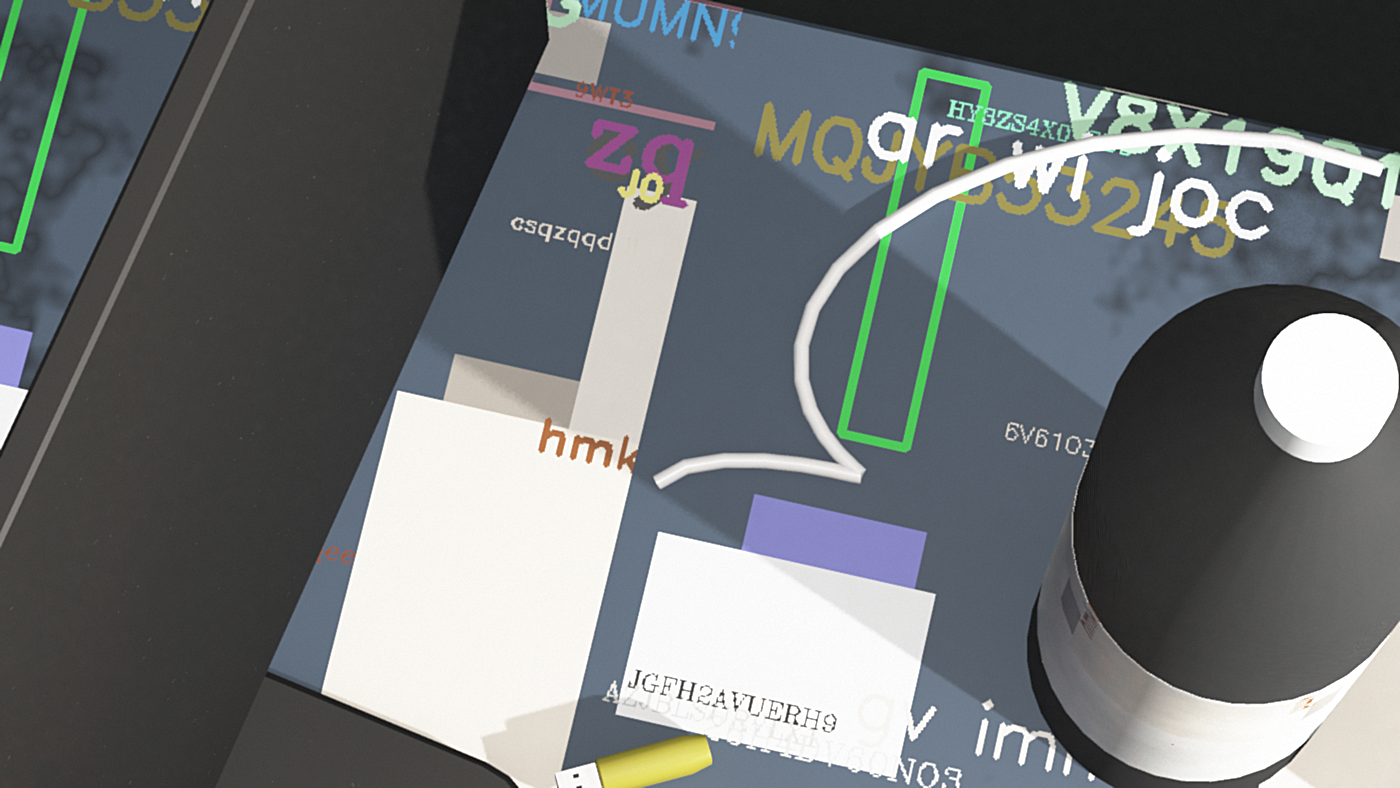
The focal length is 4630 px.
[request] Give the depth of the bottle at (1226,543) relative to the camera. Roughly is fine.
[reply] 1.1 m
[request] what is distance of the spot at pixel (713,456) to the camera
Roughly is fine.
[reply] 1.3 m
[request] i need the depth for the spot at pixel (1009,359)
Roughly is fine.
[reply] 1.3 m
[request] Can you tell how far the plug at (641,765) is from the camera? Roughly is fine.
[reply] 1.3 m
[request] Find the distance between the spot at pixel (390,337) and the camera. Roughly is fine.
[reply] 1.2 m
[request] Is it the spot at pixel (799,357) or the spot at pixel (1315,626) that's closer to the camera?
[reply] The spot at pixel (1315,626)
